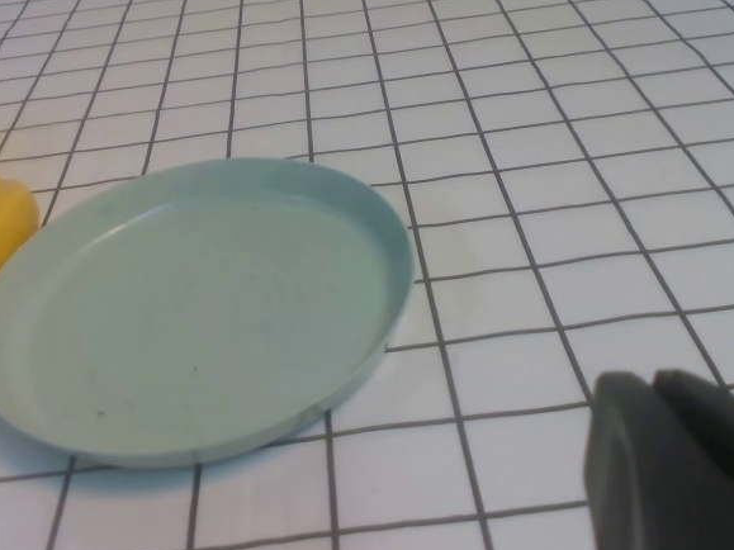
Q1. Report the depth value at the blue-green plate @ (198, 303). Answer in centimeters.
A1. 34.8

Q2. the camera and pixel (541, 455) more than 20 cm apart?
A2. Yep.

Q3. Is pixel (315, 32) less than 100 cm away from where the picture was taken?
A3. Yep.

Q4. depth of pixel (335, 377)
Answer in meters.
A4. 0.303

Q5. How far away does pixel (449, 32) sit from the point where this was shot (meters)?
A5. 0.553

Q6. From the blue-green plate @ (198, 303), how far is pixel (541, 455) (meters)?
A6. 0.167

